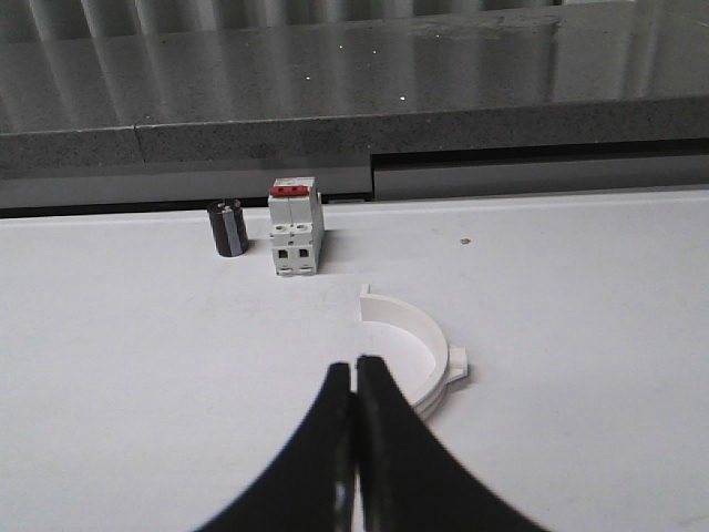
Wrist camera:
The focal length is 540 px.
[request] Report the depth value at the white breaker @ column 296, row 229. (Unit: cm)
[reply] 45.0
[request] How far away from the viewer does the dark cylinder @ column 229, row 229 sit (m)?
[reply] 0.491
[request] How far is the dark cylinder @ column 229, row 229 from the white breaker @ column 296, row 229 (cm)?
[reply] 7.6
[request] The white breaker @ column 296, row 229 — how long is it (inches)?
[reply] 3.3
